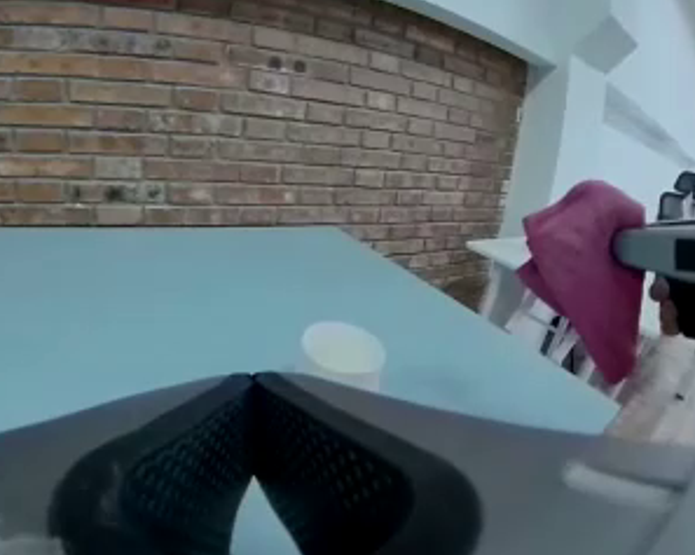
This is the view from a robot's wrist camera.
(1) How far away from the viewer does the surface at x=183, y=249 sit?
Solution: about 26.9 in
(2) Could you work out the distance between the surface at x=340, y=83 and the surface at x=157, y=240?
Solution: about 24.7 in
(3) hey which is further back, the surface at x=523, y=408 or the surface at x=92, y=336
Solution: the surface at x=523, y=408
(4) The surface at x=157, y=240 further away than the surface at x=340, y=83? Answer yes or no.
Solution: no
